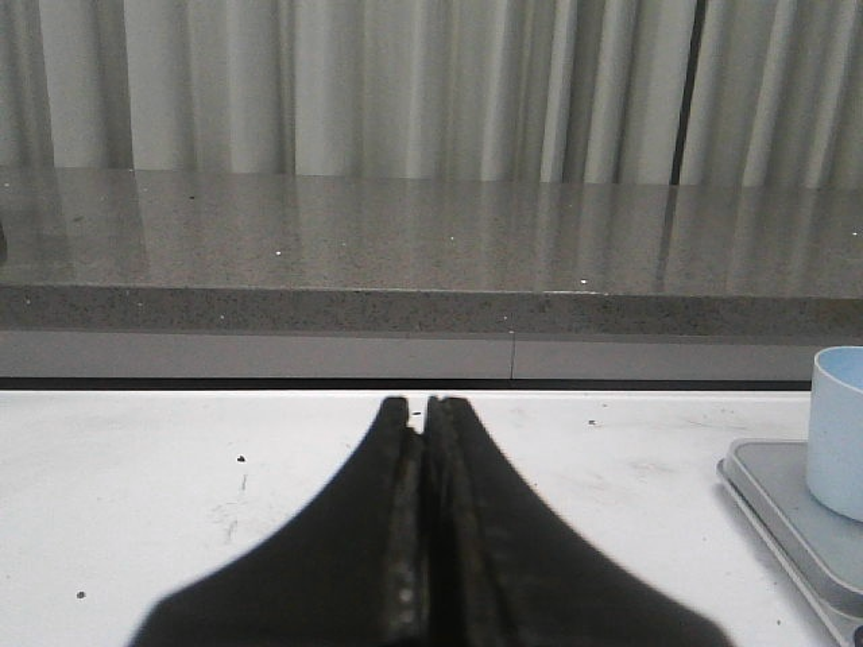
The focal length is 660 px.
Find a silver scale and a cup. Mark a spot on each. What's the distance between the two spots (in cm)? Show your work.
Silver scale: pixel (816, 542), depth ≈ 36.4 cm
Cup: pixel (834, 454), depth ≈ 37.6 cm
Offset in the image plane ≈ 4.8 cm
Depth offset = 37.6 − 36.4 = 1.2 cm
Straight-line distance = √(offset in the image plane² + depth offset²) = √(4.8² + 1.2²) = 4.9 cm
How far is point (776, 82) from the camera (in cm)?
116.2
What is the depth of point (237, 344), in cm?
58.9
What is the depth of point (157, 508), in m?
0.43
